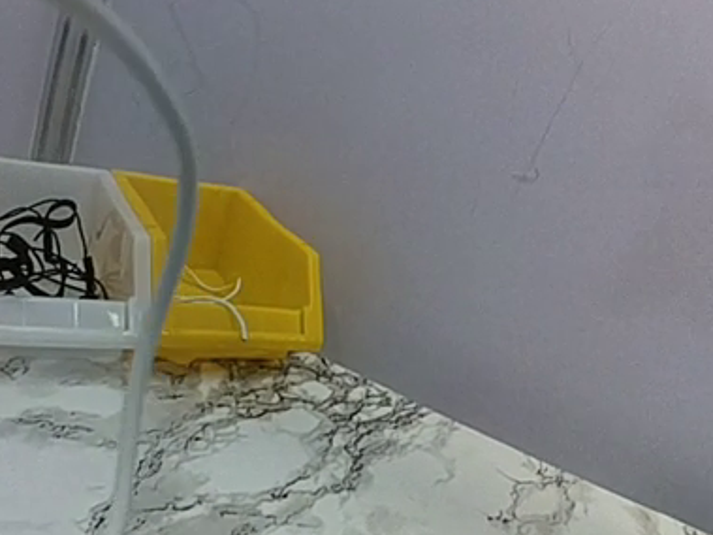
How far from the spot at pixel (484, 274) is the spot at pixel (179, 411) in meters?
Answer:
0.248 metres.
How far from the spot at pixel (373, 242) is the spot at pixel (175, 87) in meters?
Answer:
0.234 metres.
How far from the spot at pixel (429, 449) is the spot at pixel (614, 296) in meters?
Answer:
0.177 metres.
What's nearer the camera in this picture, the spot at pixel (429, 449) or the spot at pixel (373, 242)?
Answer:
The spot at pixel (429, 449).
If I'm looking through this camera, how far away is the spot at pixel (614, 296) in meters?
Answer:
0.442 metres.
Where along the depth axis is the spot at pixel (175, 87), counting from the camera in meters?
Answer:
0.551 metres.
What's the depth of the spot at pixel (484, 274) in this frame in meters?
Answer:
0.477 metres.
